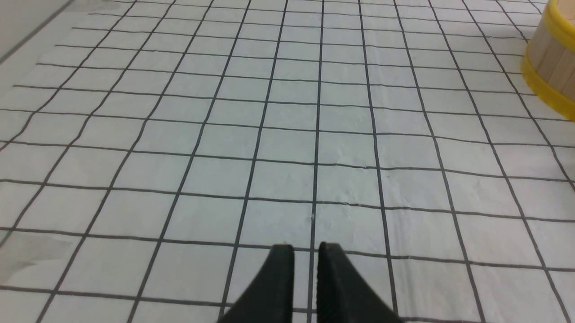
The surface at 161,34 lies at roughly 18.1 in from the camera.
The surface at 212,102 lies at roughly 14.5 in from the camera.
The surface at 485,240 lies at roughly 10.5 in from the camera.
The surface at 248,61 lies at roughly 16.7 in from the camera.
